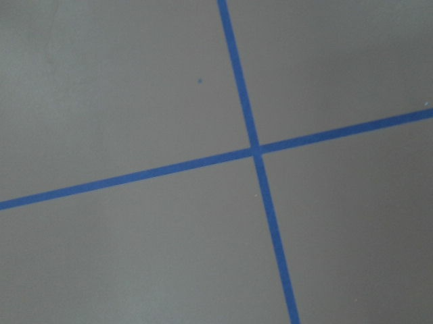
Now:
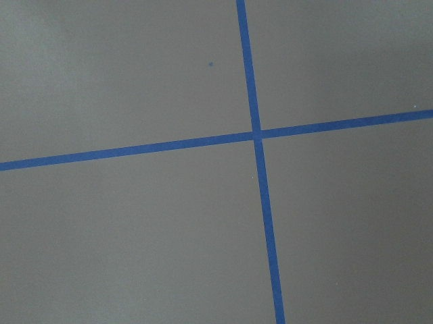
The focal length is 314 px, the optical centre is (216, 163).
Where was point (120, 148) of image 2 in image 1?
[117, 177]
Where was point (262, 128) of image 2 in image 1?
[260, 143]
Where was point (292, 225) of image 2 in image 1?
[302, 242]
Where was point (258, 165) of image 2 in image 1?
[260, 182]
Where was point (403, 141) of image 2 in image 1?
[415, 143]
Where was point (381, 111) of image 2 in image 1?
[388, 112]
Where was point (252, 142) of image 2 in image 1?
[251, 158]
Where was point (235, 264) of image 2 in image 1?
[245, 288]
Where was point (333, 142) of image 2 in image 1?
[339, 150]
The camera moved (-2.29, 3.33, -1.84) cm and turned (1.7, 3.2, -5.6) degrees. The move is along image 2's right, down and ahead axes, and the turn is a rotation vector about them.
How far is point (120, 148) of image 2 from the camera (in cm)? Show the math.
In image 1: (117, 177)
Lens distortion: small
Without the rotation = (117, 177) rotated by (-1.7, -3.2, 5.6) degrees = (96, 176)
Disparity in y = 176 − 148 = 28 px
Pixels from centre = 176 − 163 = 13 px
Depth = (focal length × move down − pixels from centre × move ahead) / disparity = (314 × 3.33 − 13 × (-1.84)) / 28 = (1045.62 − (-23.92)) / 28 = 1069.54 / 28 = 38.2 cm
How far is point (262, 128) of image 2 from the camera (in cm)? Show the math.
In image 1: (260, 143)
Lens distortion: small
Without the rotation = (260, 143) rotated by (-1.7, -3.2, 5.6) degrees = (243, 156)
Disparity in y = 156 − 128 = 28 px
Pixels from centre = 156 − 163 = -7 px
Depth = (focal length × move down − pixels from centre × move ahead) / disparity = (314 × 3.33 − (-7) × (-1.84)) / 28 = (1045.62 − 12.88) / 28 = 1032.74 / 28 = 36.9 cm
